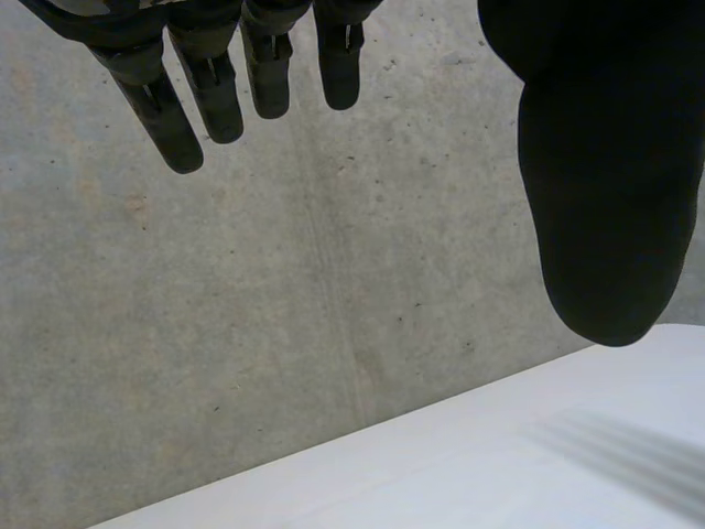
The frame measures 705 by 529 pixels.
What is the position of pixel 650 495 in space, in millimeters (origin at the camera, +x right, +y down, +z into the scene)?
(267, 204, 385)

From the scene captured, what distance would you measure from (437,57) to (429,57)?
0.056 feet

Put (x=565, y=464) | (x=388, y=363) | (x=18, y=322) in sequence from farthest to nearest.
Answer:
(x=388, y=363)
(x=18, y=322)
(x=565, y=464)

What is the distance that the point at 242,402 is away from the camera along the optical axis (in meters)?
0.63

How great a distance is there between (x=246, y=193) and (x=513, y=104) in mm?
514

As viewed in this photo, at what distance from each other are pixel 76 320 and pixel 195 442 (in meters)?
0.23

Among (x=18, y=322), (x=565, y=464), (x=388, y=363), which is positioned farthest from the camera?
(x=388, y=363)

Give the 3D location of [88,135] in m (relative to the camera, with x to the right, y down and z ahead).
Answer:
(-0.360, -0.181, 0.582)

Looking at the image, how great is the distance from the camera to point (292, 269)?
2.169 ft

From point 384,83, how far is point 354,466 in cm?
59.0

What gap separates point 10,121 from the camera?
1.824 feet

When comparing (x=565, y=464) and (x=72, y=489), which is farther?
(x=72, y=489)

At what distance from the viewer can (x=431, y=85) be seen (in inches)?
29.16

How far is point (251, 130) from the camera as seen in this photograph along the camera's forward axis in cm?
64.7

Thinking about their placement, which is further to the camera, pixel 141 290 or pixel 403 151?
pixel 403 151

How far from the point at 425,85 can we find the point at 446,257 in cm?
29.6

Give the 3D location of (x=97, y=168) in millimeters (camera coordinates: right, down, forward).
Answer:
(-349, -136, 585)

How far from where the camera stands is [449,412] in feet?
2.21

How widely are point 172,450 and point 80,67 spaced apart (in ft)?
1.77

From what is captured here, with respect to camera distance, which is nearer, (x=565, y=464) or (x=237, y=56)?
(x=565, y=464)

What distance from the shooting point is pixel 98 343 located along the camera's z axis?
580 millimetres

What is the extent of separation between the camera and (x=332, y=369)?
2.216 feet

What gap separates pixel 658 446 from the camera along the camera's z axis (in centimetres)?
45.5
